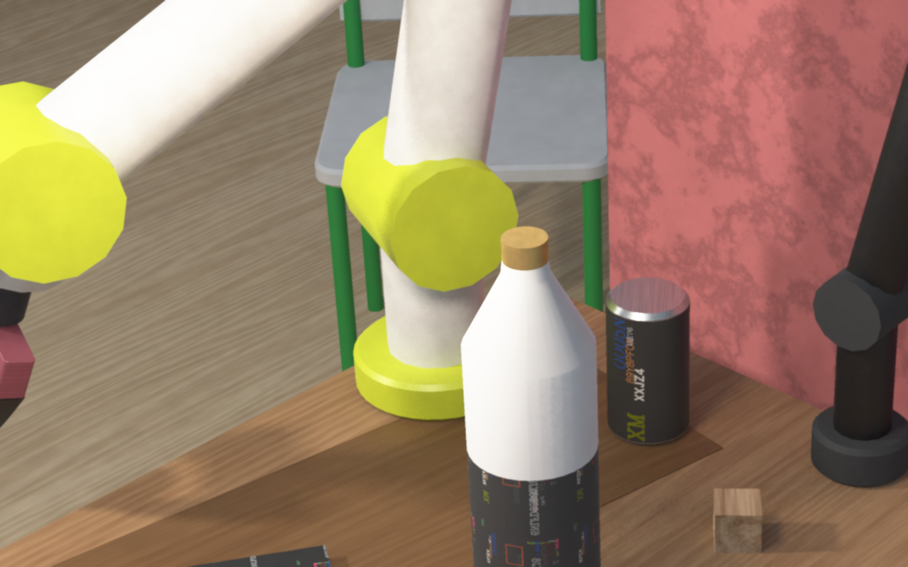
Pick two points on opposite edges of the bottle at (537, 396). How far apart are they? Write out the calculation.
Physical size ≈ 8.6 cm
Endpoints: (464, 398), (597, 396)
Size in pixels = √((597 - 464)² + (398 - 396)²) = 133 px
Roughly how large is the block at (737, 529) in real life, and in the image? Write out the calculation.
Physical size ≈ 4.7 cm
Endpoints: (737, 488), (737, 553)
Size in pixels = 553 - 488 = 65 px
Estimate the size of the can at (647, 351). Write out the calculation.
Physical size ≈ 13.4 cm
Endpoints: (647, 277), (647, 445)
Size in pixels = 445 - 277 = 168 px
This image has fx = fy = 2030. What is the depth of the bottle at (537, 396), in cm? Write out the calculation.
Distance from the camera = focal length · physical size / size in pixels = 2030 · 8.6 / 133 = 131.3 cm
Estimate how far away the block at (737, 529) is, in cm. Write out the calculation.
Distance from the camera = focal length · physical size / size in pixels = 2030 · 4.7 / 65 = 146.8 cm
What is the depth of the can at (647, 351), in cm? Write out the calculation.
Distance from the camera = focal length · physical size / size in pixels = 2030 · 13.4 / 168 = 161.9 cm
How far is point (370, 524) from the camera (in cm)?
155.3
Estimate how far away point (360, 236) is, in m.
3.793
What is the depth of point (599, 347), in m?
1.767
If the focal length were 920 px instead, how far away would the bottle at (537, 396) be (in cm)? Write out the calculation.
Distance from the camera = focal length · physical size / size in pixels = 920 · 8.6 / 133 = 59.5 cm
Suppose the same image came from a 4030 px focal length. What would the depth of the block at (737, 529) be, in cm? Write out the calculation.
Distance from the camera = focal length · physical size / size in pixels = 4030 · 4.7 / 65 = 291.4 cm
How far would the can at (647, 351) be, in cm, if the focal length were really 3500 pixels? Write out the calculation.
Distance from the camera = focal length · physical size / size in pixels = 3500 · 13.4 / 168 = 279.2 cm
